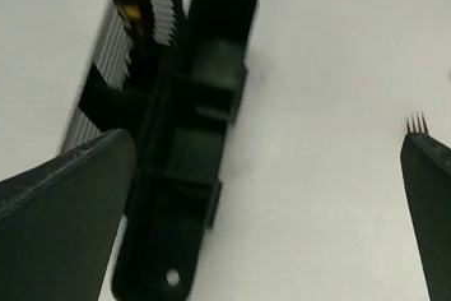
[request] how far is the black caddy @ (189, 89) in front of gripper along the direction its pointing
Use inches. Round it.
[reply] Looks like 6 inches.
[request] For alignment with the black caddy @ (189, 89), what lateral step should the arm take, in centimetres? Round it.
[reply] Approximately 7 centimetres to the left.
